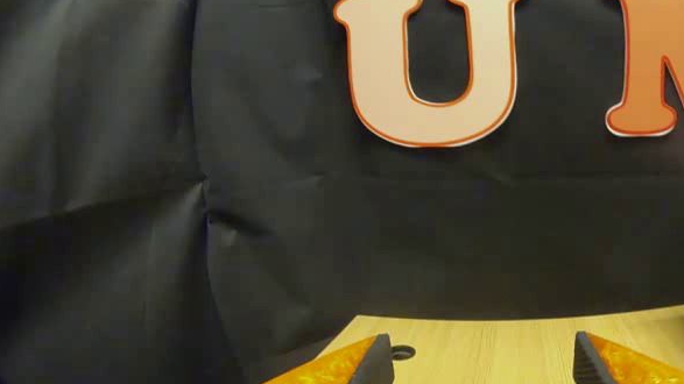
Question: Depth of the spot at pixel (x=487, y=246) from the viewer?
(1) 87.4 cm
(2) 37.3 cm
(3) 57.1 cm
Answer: 3

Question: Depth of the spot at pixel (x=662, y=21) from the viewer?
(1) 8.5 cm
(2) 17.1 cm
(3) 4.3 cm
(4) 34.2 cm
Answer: 4

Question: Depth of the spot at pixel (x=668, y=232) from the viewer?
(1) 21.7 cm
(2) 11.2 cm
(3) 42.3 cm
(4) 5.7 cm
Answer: 3

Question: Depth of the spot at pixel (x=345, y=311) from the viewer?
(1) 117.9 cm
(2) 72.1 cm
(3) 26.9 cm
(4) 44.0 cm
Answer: 2

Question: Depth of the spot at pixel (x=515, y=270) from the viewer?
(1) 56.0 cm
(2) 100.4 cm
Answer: 1

